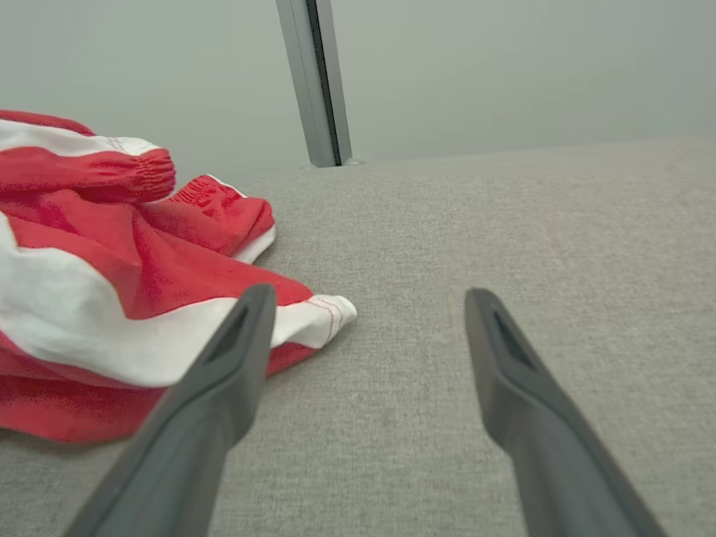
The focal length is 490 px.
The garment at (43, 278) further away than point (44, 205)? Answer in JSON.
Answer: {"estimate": false}
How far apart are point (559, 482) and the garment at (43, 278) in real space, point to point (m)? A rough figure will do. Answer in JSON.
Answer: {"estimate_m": 0.15}
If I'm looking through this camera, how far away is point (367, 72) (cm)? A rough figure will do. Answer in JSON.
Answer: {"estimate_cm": 62}
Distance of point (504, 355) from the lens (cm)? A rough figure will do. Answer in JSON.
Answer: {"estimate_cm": 9}
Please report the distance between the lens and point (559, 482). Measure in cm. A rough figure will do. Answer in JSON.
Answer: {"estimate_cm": 7}
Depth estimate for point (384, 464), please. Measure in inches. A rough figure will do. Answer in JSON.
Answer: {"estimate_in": 7}
